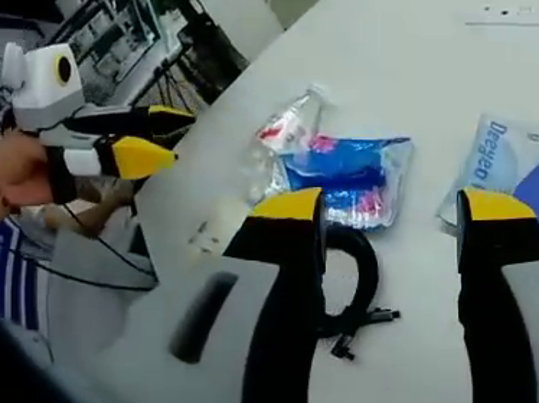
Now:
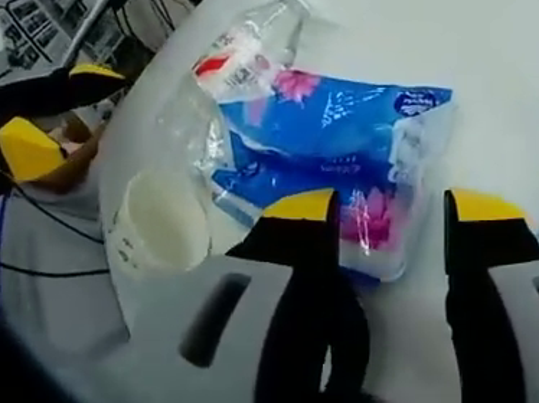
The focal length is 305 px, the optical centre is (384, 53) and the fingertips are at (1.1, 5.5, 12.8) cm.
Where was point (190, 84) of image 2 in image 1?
[257, 143]
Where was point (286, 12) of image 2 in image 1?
[310, 100]
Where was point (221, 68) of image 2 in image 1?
[278, 134]
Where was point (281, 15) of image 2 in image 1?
[307, 102]
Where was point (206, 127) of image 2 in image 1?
[270, 167]
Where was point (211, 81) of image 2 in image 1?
[272, 141]
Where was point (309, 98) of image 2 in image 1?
[331, 151]
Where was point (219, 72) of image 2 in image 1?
[278, 136]
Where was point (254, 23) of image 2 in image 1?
[294, 108]
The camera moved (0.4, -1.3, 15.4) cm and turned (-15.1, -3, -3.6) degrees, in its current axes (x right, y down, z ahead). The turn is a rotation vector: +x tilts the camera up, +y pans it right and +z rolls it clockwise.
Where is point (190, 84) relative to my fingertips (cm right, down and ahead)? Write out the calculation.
Match in image 1: (257, 143)
Lens distortion: too large to triangulate
Depth by eye ≈ 18.5 cm
Right of the camera ≈ -13.8 cm
Down from the camera ≈ 2.2 cm
Offset = (right, down, depth) − fingertips = (-13.8, 2.2, 18.5) − (1.1, 5.5, 12.8) = (-14.9, -3.3, 5.7) cm
Would closing now pinch that exact spot? no
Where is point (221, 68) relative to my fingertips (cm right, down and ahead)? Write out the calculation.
Match in image 1: (278, 134)
Lens distortion: too large to triangulate
Depth by eye ≈ 18.6 cm
Right of the camera ≈ -11.1 cm
Down from the camera ≈ 1.0 cm
Offset = (right, down, depth) − fingertips = (-11.1, 1.0, 18.6) − (1.1, 5.5, 12.8) = (-12.2, -4.5, 5.8) cm
Would closing now pinch that exact spot? no
